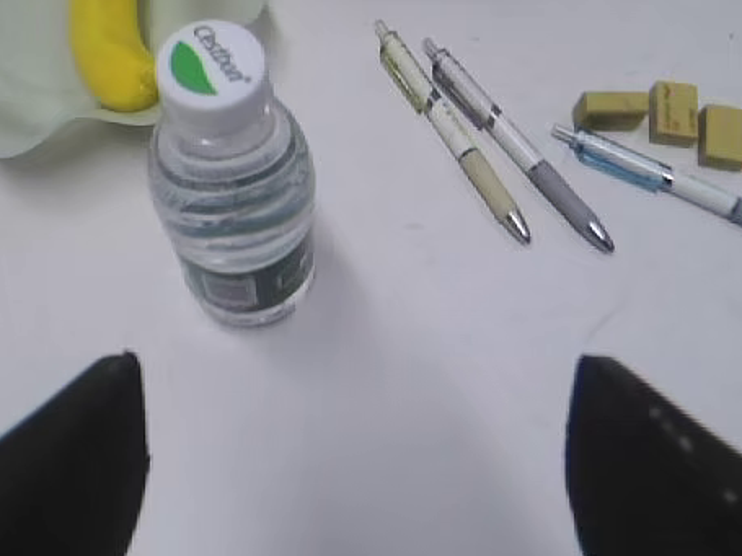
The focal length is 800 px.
I need the approach-axis distance from the fingertips to the yellow banana at pixel (113, 59).
1: 13.7 centimeters
2: 27.3 centimeters
Answer:
2
Is the yellow banana at pixel (113, 59) on the left or right of the gripper as seen in the photo?
1: right
2: left
Answer:
2
Determine whether the gripper is lined up with the bottle at pixel (229, 165) to a tolerance of 2 centimeters.
1: No
2: Yes
Answer:
1
how much further does the gripper need to advance to be level with the bottle at pixel (229, 165)
1: 24.3 centimeters
2: 13.3 centimeters
Answer:
2
Looking at the wrist camera feed, what's the up/down separation between the yellow banana at pixel (113, 59) and the gripper's pointing line?
Answer:
Up: 0.1 centimeters
